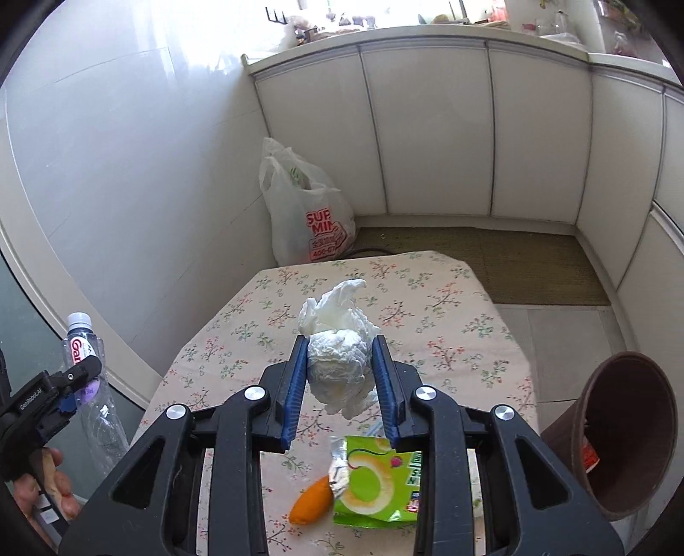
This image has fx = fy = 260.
(1) the spot at pixel (x=204, y=418) or the spot at pixel (x=140, y=350) nearer to camera
A. the spot at pixel (x=140, y=350) B. the spot at pixel (x=204, y=418)
Solution: B.
(2) the spot at pixel (x=220, y=242) or the spot at pixel (x=529, y=222) nearer to camera
A. the spot at pixel (x=220, y=242) B. the spot at pixel (x=529, y=222)
Solution: A.
(3) the spot at pixel (x=364, y=205) or the spot at pixel (x=155, y=302) nearer to camera
A. the spot at pixel (x=364, y=205) B. the spot at pixel (x=155, y=302)
Solution: B.
(4) Compute the depth of the spot at pixel (x=166, y=272) in camera coordinates.
A. 38 cm B. 55 cm C. 27 cm
Solution: B.
(5) What's the distance between the spot at pixel (x=220, y=242) and the spot at pixel (x=140, y=350)?
A. 39 cm B. 23 cm C. 67 cm D. 115 cm
Solution: A.
